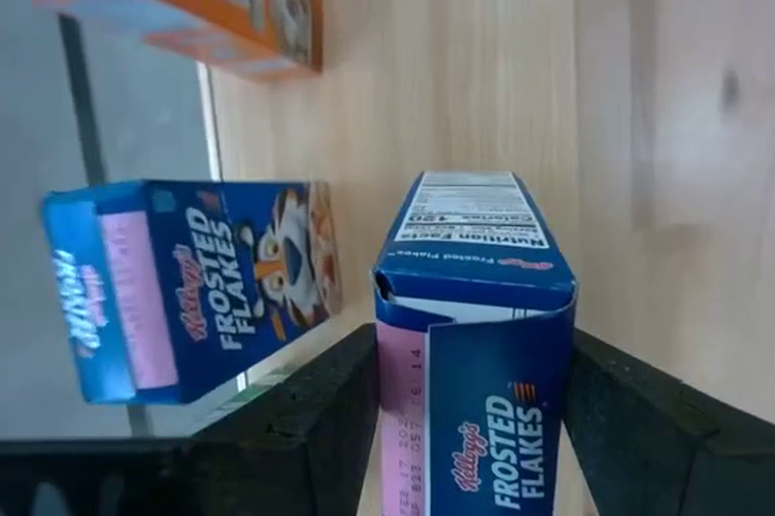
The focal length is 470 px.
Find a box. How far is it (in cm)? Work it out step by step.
Pixel: (197, 270)
Opposite edges: (183, 182), (209, 390)
Size in pixels = √((209 − 183)² + (390 − 182)²) = 210 px
Physical size ≈ 7.0 cm
Depth = focal length × physical size / size in pixels = 470 × 7.0 / 210 = 15.7 cm
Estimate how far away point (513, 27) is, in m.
0.21
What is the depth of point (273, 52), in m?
0.20
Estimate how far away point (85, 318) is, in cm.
14.3
